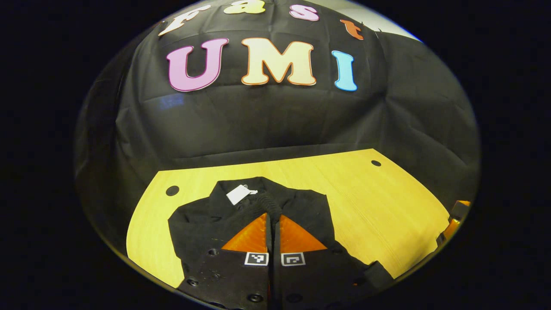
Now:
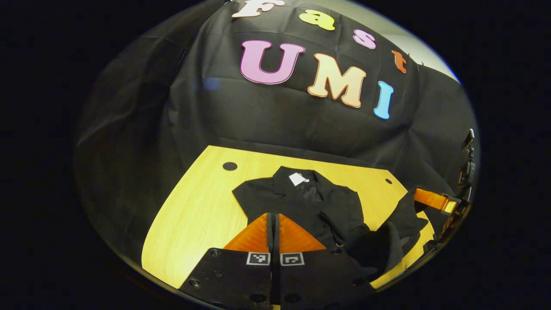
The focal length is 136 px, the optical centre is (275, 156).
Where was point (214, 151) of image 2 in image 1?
[162, 177]
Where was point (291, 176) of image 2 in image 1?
[231, 192]
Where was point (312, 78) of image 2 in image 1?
[244, 67]
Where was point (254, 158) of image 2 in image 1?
[198, 175]
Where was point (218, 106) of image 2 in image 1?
[162, 127]
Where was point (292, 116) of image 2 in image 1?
[234, 115]
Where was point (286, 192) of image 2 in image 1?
[223, 214]
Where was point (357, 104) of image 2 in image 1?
[311, 81]
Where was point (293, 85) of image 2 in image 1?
[226, 81]
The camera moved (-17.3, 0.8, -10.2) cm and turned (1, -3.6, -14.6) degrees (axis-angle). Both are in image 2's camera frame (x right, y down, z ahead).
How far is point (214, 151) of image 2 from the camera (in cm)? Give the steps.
Match in image 1: (162, 177)
Lens distortion: too large to triangulate
Depth ≈ 51.5 cm
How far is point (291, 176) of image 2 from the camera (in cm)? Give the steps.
Match in image 1: (231, 192)
Lens distortion: too large to triangulate
Depth ≈ 45.4 cm
